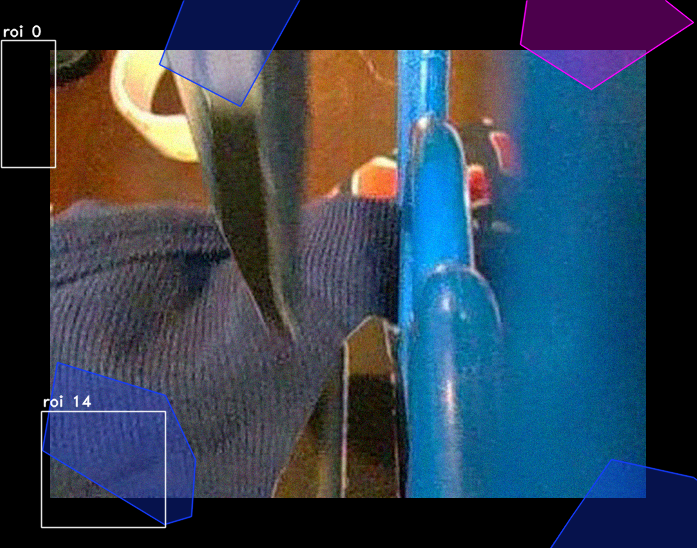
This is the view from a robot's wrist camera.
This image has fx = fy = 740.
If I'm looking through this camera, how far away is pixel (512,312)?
6.9 cm
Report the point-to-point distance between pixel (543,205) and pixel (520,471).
2.3 cm
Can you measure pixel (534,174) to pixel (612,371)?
1.9 cm
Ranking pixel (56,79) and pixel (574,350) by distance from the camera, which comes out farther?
Pixel (56,79)
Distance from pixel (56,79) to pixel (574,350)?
40.9 cm
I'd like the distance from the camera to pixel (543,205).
6.5 cm
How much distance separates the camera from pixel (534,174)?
6.6 cm
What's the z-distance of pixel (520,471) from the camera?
6.2 cm
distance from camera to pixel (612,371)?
6.5 cm
